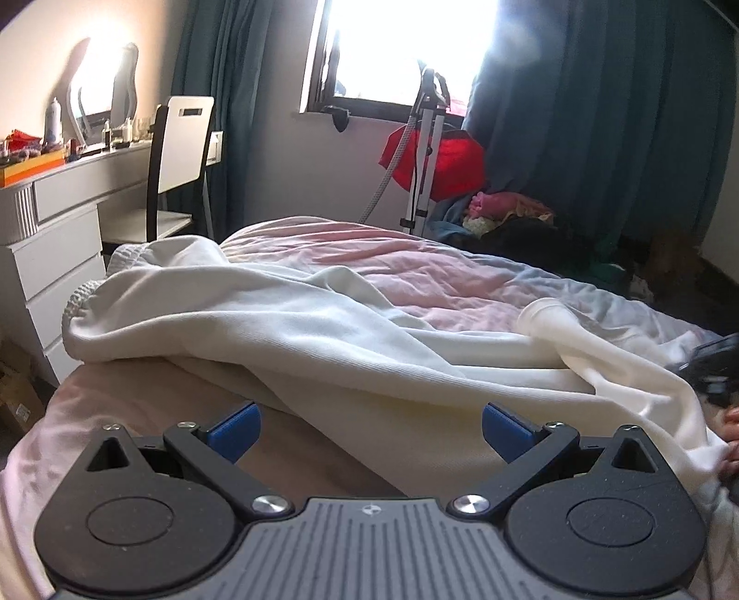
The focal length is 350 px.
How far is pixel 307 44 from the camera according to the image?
128.7 centimetres

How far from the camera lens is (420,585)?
41 mm

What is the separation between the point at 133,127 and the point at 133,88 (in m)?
0.213

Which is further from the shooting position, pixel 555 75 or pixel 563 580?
pixel 555 75

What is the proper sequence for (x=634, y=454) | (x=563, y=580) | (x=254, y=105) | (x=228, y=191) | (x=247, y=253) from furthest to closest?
(x=228, y=191)
(x=254, y=105)
(x=247, y=253)
(x=634, y=454)
(x=563, y=580)

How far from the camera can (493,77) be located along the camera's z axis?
3.854ft

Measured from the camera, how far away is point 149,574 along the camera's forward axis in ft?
0.114

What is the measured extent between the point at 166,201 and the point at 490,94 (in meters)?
1.721

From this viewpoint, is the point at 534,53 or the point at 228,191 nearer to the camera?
the point at 534,53

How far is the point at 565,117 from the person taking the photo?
1197 millimetres

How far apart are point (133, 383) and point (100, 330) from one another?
6.4 centimetres

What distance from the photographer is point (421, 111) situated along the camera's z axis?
0.953m

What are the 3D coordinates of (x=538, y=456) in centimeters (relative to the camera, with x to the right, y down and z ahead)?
(4.3, 3.5, 7.8)

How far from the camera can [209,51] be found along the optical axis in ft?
3.904

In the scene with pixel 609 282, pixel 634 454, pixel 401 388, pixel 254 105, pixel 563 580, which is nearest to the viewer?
pixel 563 580

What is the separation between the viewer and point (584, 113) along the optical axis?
1160 mm

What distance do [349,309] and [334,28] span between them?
1809mm

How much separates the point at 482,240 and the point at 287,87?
48.64 inches

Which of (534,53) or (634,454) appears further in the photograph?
(534,53)

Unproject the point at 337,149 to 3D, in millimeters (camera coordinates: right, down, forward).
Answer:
(-176, -840, 1532)

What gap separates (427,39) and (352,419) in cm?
182.8

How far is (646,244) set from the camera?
55.23 inches

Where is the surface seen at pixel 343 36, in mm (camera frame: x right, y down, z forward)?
(-154, -1484, 1333)
